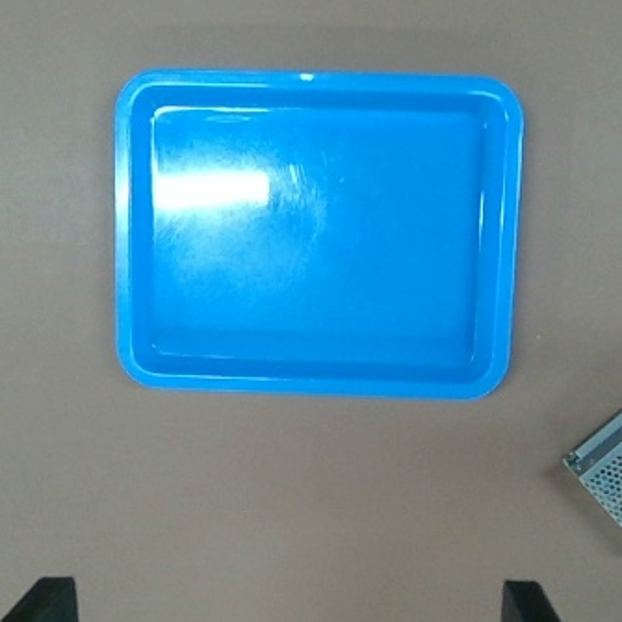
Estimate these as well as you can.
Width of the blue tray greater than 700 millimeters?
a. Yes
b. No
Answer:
b
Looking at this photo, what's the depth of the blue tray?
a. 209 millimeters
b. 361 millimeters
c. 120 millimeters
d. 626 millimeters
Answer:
d
